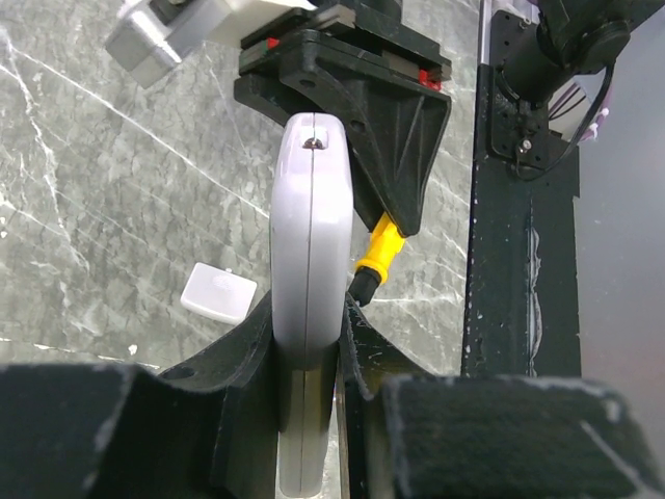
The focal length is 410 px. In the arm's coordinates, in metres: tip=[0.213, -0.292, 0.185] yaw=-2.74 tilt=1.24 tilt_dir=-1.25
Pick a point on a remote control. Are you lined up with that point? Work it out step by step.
Remote control: at (309, 239)
Spot straight below the gripper: (269, 349)
Error right in the picture ≈ -0.015 m (measured parallel to the ground, though from here the point appears right of the landing spot)
Error up in the picture ≈ -0.005 m (measured parallel to the ground, though from here the point appears above the landing spot)
Picture right, in the arm's axes = (cos(yaw), sin(yaw)) = (cos(-2.74), sin(-2.74)) = (-0.920, -0.391)
Picture up, in the arm's axes = (-sin(yaw), cos(yaw)) = (0.391, -0.920)
Move = error right × picture right + error up × picture up = -0.015 × (-0.920, -0.391) + (-0.005) × (0.391, -0.920) = (0.012, 0.010) m
Goal = tip + move = (0.213, -0.292) + (0.012, 0.010) = (0.225, -0.282) m
Length of the move = √(0.012² + 0.010²) = 0.016 m
Lined up (within 0.02 m)? 0.016 < 0.02, so yes
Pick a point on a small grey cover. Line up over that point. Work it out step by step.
Small grey cover: at (218, 291)
Spot straight below the gripper: (269, 349)
Error right in the picture ≈ -0.041 m
Error up in the picture ≈ 0.040 m
Picture right, in the arm's axes = (cos(yaw), sin(yaw)) = (cos(-2.74), sin(-2.74)) = (-0.920, -0.391)
Picture up, in the arm's axes = (-sin(yaw), cos(yaw)) = (0.391, -0.920)
Move = error right × picture right + error up × picture up = -0.041 × (-0.920, -0.391) + 0.040 × (0.391, -0.920) = (0.053, -0.021) m
Goal = tip + move = (0.213, -0.292) + (0.053, -0.021) = (0.266, -0.313) m
Length of the move = √(0.053² + (-0.021)²) = 0.057 m
Lined up before moving (within 0.02 m)? 0.057 ≥ 0.02, so no
